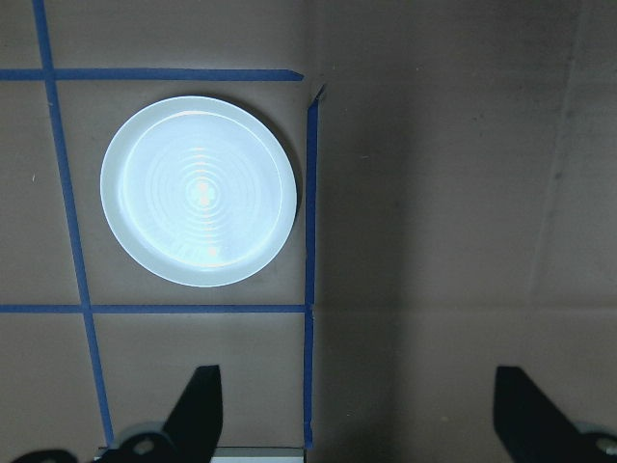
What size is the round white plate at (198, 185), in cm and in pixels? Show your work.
Real size ~ 18.3 cm
Opposite edges: (100, 191), (295, 191)
Size in the image = 295 - 100 = 195 px
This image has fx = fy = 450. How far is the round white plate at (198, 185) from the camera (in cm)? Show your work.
Depth = focal length * real size / size in the image = 450 * 18.3 / 195 = 42.2 cm
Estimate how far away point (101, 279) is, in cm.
46.2
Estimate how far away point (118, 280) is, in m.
0.462
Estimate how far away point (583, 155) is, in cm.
42.4
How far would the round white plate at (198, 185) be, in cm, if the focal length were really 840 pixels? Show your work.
Depth = focal length * real size / size in the image = 840 * 18.3 / 195 = 78.8 cm
